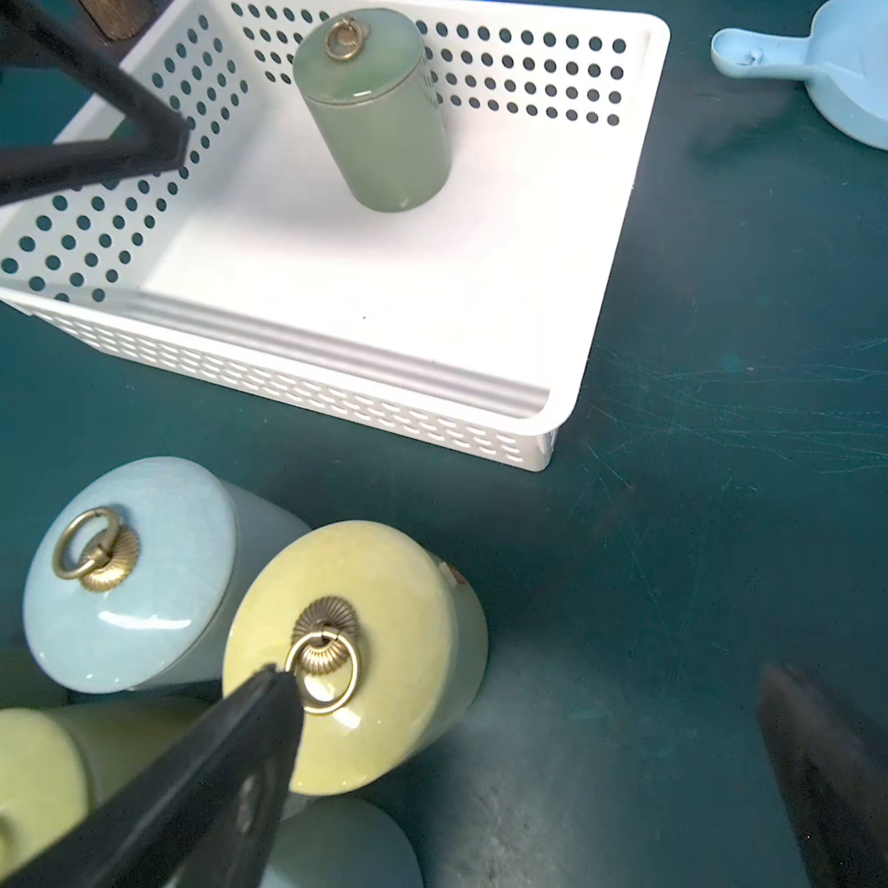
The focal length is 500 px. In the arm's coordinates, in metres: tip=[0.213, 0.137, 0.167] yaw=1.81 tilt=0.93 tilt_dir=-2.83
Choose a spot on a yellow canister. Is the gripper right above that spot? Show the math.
Yellow canister: at (360, 612)
Where the gripper would land: (551, 697)
Gap right in the picture ≈ -0.062 m
Gap up in the picture ≈ 0.025 m
Picture right, in the arm's axes = (cos(yaw), sin(yaw)) = (cos(1.81), sin(1.81)) = (-0.237, 0.972)
Picture up, in the arm's axes = (-sin(yaw), cos(yaw)) = (-0.972, -0.237)
Move = gap right · picture right + gap up · picture up = -0.062 · (-0.237, 0.972) + 0.025 · (-0.972, -0.237) = (-0.010, -0.066) m
New position = tip + move = (0.213, 0.137) + (-0.010, -0.066) = (0.203, 0.071) m
Distance to move = √((-0.010)² + (-0.066)²) = 0.067 m
Lined up (within 0.02 m)? 0.067 ≥ 0.02, so no
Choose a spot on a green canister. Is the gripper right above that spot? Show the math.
Green canister: at (360, 72)
Where the gripper would land: (551, 697)
Gap right in the picture ≈ -0.102 m
Gap up in the picture ≈ 0.303 m
Picture right, in the arm's axes = (cos(yaw), sin(yaw)) = (cos(1.81), sin(1.81)) = (-0.237, 0.972)
Picture up, in the arm's axes = (-sin(yaw), cos(yaw)) = (-0.972, -0.237)
Move = gap right · picture right + gap up · picture up = -0.102 · (-0.237, 0.972) + 0.303 · (-0.972, -0.237) = (-0.270, -0.171) m
New position = tip + move = (0.213, 0.137) + (-0.270, -0.171) = (-0.057, -0.034) m
Distance to move = √((-0.270)² + (-0.171)²) = 0.320 m
Lined up (within 0.02 m)? 0.320 ≥ 0.02, so no
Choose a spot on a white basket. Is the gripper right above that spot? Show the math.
White basket: at (414, 322)
Where the gripper would land: (551, 697)
Gap right in the picture ≈ -0.086 m
Gap up in the picture ≈ 0.205 m
Picture right, in the arm's axes = (cos(yaw), sin(yaw)) = (cos(1.81), sin(1.81)) = (-0.237, 0.972)
Picture up, in the arm's axes = (-sin(yaw), cos(yaw)) = (-0.972, -0.237)
Move = gap right · picture right + gap up · picture up = -0.086 · (-0.237, 0.972) + 0.205 · (-0.972, -0.237) = (-0.179, -0.132) m
New position = tip + move = (0.213, 0.137) + (-0.179, -0.132) = (0.034, 0.005) m
Distance to move = √((-0.179)² + (-0.132)²) = 0.222 m
Lined up (within 0.02 m)? 0.222 ≥ 0.02, so no
